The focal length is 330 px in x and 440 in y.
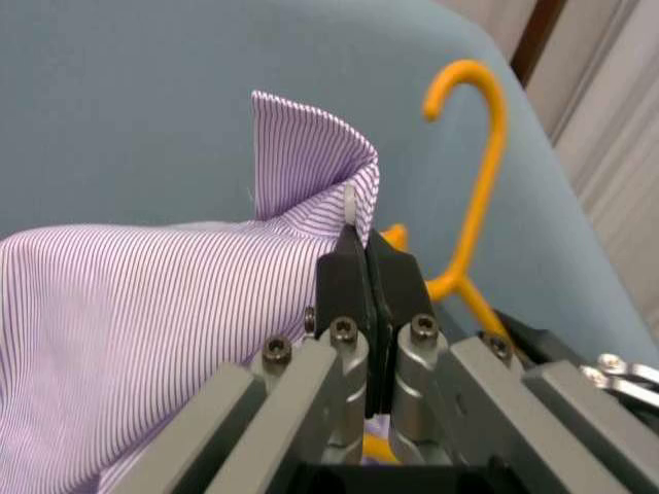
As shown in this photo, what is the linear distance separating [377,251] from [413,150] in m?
0.50

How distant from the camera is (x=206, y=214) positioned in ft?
1.77

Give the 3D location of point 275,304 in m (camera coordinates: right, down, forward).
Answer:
(-0.022, 0.018, 0.143)

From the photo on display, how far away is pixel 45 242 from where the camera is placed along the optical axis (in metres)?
0.16

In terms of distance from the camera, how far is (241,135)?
1.628ft

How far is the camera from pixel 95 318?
0.15 metres

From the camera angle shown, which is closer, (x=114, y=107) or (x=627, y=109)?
(x=114, y=107)

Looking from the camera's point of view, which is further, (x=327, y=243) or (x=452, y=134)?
(x=452, y=134)

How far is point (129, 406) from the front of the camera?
14.6cm

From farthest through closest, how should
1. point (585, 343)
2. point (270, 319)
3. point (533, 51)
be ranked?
1. point (533, 51)
2. point (585, 343)
3. point (270, 319)

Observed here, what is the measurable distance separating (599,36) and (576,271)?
74.7 centimetres

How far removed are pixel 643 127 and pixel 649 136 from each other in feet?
0.08

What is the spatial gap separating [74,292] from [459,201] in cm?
55.1

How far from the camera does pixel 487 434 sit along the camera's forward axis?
71 millimetres

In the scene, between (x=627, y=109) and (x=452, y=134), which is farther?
(x=627, y=109)

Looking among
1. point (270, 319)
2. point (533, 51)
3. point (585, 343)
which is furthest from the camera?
point (533, 51)

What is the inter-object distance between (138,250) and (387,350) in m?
0.12

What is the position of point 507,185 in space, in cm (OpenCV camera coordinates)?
(27.6, -7.2, 50.5)

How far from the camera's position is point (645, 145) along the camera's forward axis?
2.667 feet

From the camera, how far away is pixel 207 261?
0.15m

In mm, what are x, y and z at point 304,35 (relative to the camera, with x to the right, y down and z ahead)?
(-30, -219, 456)

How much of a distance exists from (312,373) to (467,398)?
36mm

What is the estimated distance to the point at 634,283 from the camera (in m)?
0.85
